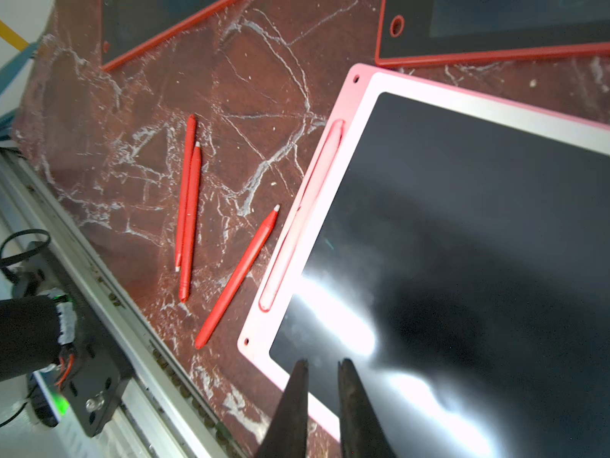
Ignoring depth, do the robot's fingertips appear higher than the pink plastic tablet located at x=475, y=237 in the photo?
no
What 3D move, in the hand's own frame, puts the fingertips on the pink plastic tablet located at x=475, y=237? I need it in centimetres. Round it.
7 to the right; 3 up; 5 forward
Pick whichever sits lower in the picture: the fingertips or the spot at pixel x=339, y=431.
the spot at pixel x=339, y=431
